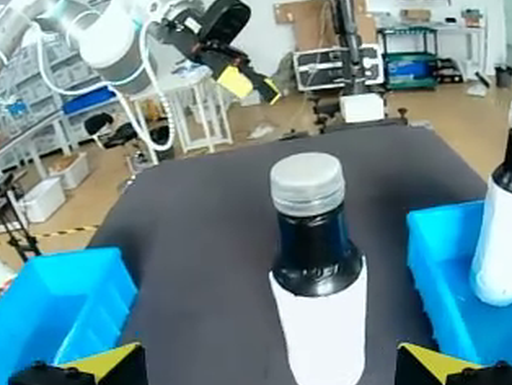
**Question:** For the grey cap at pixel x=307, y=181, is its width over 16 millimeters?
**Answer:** yes

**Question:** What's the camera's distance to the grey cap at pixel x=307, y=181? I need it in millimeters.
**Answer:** about 174 millimeters

